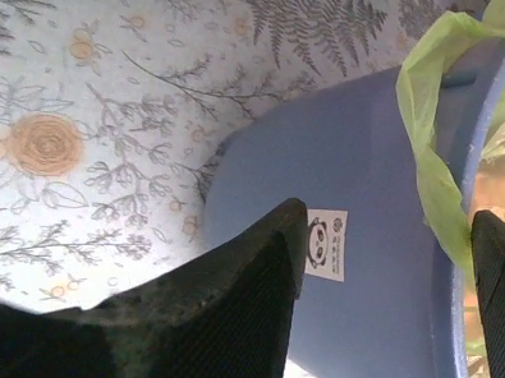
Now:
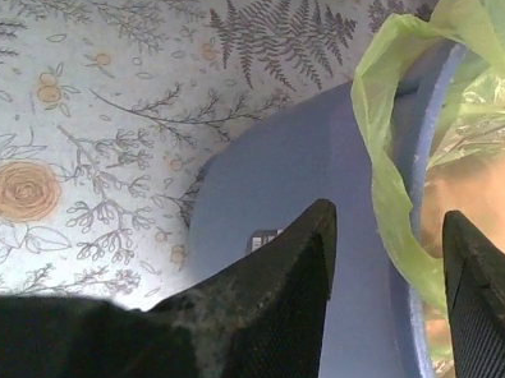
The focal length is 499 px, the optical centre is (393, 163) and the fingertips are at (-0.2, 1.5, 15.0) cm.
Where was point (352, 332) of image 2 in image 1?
[377, 318]
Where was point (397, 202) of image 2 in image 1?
[444, 193]
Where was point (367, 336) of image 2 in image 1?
[394, 321]
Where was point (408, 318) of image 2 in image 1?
[449, 307]
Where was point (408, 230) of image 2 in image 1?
[459, 220]
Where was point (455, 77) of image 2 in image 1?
out of view
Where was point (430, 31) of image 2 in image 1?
[483, 29]
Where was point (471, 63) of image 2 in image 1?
out of view
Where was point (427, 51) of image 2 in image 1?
[472, 50]
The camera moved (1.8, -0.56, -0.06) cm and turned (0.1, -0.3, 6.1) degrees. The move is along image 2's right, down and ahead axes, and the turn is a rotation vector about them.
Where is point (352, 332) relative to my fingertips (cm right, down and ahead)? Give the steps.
In image 1: (377, 318)
Lens distortion: small
With the camera's turn undone = (377, 318) rotated by (-0.1, 0.3, -6.1) degrees = (396, 320)
Disparity in x = 396 - 352 = 44 px
Pixels from centre = 396 - 393 = 3 px
Depth = (focal length * move right - pixels from centre * move ahead) / disparity = (499 * 1.8 - 3 * (-0.06)) / 44 = (898.2 - (-0.18)) / 44 = 898.38 / 44 = 20.4 cm
Right of the camera = (x - centre x) * depth / focal length = (352 - 393) * 20.4 / 499 = -1.7 cm
Down from the camera = (y - centre y) * depth / focal length = (332 - 163) * 20.4 / 499 = 6.9 cm
Offset = (right, down, depth) - fingertips = (-1.7, 6.9, 20.4) - (-0.2, 1.5, 15.0) = (-1.5, 5.4, 5.4) cm
If I closed now, would that point be between the fingertips? no
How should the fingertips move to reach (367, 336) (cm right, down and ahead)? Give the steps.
In image 1: (394, 321)
Lens distortion: small
With the camera's turn undone = (394, 321) rotated by (-0.1, 0.3, -6.1) degrees = (413, 321)
Disparity in x = 413 - 367 = 46 px
Pixels from centre = 413 - 393 = 20 px
Depth = (focal length * move right - pixels from centre * move ahead) / disparity = (499 * 1.8 - 20 * (-0.06)) / 46 = (898.2 - (-1.2)) / 46 = 899.4 / 46 = 19.6 cm
Right of the camera = (x - centre x) * depth / focal length = (367 - 393) * 19.6 / 499 = -1.0 cm
Down from the camera = (y - centre y) * depth / focal length = (336 - 163) * 19.6 / 499 = 6.8 cm
Offset = (right, down, depth) - fingertips = (-1.0, 6.8, 19.6) - (-0.2, 1.5, 15.0) = (-0.8, 5.3, 4.6) cm
If I closed now, would that point be between the fingertips? no
